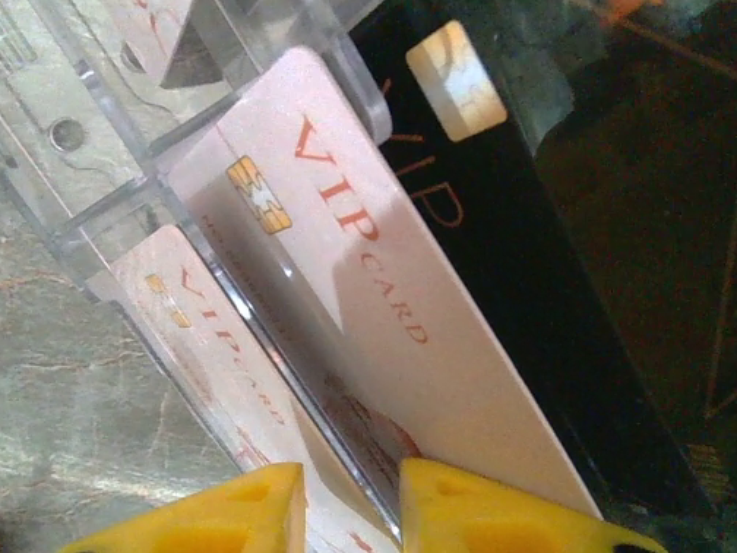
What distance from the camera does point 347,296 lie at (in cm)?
7.6

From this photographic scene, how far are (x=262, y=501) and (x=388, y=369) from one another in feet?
0.080

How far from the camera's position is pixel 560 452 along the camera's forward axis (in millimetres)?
69

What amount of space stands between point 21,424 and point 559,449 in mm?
118

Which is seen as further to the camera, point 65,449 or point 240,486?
point 65,449

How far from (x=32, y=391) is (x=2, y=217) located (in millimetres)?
39

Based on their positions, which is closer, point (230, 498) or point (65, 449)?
point (230, 498)

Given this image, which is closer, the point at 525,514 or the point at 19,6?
the point at 525,514

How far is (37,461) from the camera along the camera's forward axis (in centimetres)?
12.9

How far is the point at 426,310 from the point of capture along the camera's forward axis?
0.068 m

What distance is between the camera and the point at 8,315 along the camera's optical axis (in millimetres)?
122

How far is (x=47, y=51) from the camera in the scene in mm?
113

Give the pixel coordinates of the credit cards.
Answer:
[328,261]

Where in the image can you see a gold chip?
(458, 82)

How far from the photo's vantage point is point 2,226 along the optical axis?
119mm

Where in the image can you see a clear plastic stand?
[65,144]

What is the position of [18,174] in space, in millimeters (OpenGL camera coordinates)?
(-74, 21, -117)

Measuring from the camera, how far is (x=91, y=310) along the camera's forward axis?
125 mm

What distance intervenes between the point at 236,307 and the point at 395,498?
0.137 ft

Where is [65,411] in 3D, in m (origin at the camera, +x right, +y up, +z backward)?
(-0.070, -0.031, -0.128)
